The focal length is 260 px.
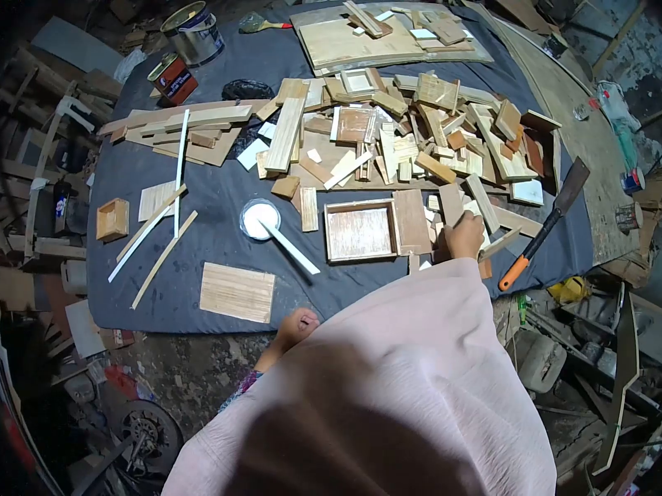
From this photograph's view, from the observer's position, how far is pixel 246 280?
567 mm

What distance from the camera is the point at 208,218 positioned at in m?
0.61

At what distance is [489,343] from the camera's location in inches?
12.38

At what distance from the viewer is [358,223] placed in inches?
22.39

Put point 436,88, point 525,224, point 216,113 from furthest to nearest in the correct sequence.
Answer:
point 216,113
point 525,224
point 436,88

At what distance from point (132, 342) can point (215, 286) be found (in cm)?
158.4

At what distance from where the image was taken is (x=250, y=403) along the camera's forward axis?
21.6cm

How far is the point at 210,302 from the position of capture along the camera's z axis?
22.35 inches

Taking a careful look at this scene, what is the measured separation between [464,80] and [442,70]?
0.258 ft

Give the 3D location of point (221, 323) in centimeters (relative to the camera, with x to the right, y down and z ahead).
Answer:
(-27.5, 18.6, 57.1)

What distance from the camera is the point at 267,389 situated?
0.791 feet

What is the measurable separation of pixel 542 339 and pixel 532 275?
747mm

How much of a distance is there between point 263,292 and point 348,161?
36.4 centimetres

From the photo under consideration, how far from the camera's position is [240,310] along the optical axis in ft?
1.85

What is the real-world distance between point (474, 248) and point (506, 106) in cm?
41.7

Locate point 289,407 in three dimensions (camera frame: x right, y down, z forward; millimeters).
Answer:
(-42, 150, 203)

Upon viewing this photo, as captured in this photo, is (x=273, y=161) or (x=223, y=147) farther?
(x=223, y=147)

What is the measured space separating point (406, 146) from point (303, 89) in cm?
32.8

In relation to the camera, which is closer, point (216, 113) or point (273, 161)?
point (273, 161)

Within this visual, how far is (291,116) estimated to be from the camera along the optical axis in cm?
55.2

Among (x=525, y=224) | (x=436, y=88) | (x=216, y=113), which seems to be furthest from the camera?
(x=216, y=113)

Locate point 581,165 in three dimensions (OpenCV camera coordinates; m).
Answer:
(0.870, -0.296, 0.521)

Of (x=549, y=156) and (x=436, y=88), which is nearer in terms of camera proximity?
(x=436, y=88)
